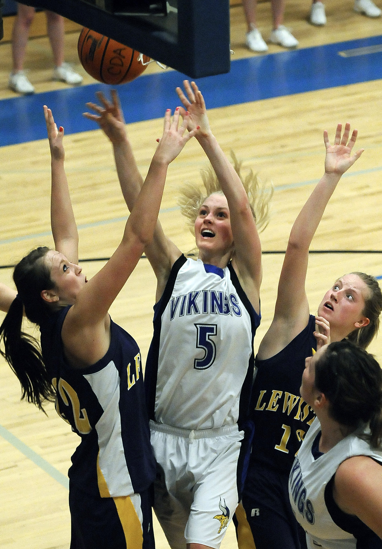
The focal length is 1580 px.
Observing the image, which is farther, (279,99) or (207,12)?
(279,99)

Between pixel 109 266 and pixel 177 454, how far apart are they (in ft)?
3.33

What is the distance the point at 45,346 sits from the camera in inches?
219

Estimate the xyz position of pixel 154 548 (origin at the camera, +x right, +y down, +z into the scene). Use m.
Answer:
(-0.13, 1.00, 5.76)

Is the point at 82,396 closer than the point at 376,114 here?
Yes

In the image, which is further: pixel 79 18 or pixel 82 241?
pixel 82 241

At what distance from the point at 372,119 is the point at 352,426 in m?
12.1

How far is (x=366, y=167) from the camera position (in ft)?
48.4

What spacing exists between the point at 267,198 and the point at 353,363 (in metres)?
8.90

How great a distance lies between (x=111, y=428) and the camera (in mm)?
5523

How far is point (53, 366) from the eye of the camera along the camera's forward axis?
5508 millimetres

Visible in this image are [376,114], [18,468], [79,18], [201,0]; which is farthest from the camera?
[376,114]

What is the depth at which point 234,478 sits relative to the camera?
5770 millimetres

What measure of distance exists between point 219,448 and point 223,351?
1.17 ft

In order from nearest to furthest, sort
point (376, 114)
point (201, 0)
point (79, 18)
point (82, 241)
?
point (201, 0) < point (79, 18) < point (82, 241) < point (376, 114)

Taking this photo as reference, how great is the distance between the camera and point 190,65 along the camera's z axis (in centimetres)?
439

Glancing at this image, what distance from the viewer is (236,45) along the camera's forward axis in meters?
20.7

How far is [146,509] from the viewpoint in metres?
5.64

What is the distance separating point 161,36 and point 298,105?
1293 cm

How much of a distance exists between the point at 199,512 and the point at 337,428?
925 mm

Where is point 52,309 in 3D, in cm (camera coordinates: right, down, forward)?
(-49, 12, 560)

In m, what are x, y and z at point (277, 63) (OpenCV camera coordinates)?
(1.09, -2.65, 19.89)

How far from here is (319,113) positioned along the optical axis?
17016 millimetres
